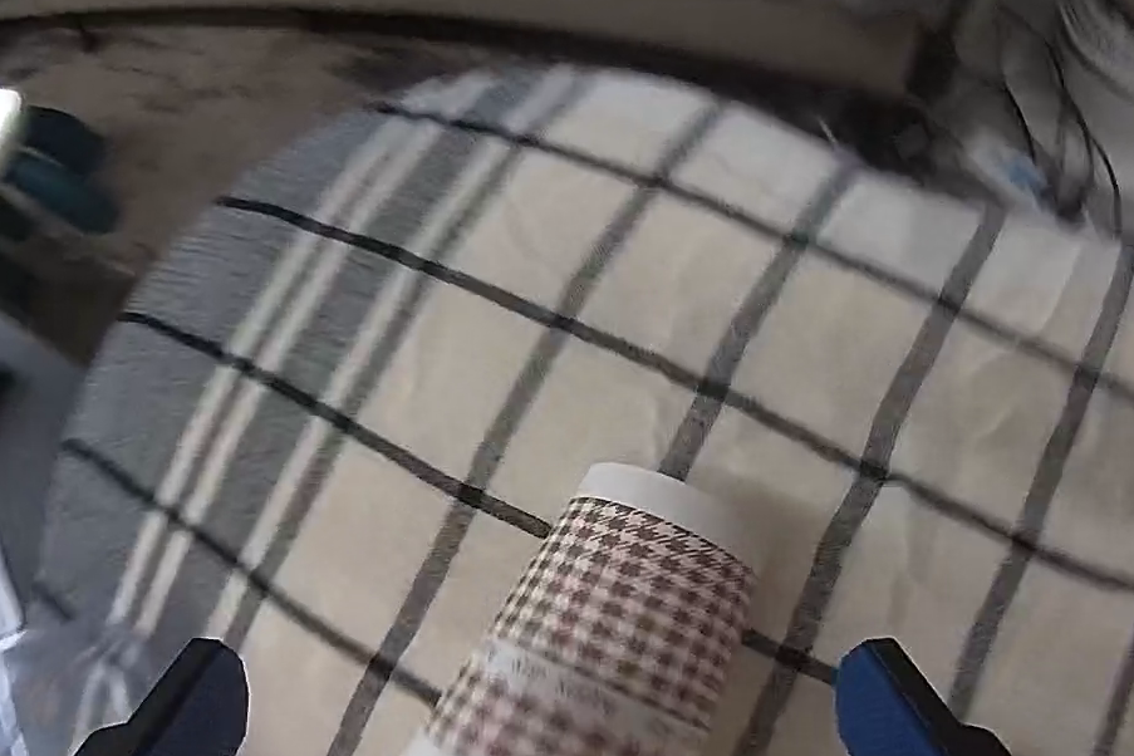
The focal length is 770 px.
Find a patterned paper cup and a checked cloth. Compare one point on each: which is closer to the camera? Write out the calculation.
Patterned paper cup: at (560, 752), depth ≈ 14.9 cm
Checked cloth: at (1006, 446), depth ≈ 20.1 cm
Depths: 14.9 < 20.1
Answer: patterned paper cup
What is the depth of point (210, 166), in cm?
102.4
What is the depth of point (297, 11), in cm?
109.3
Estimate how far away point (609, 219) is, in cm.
25.5
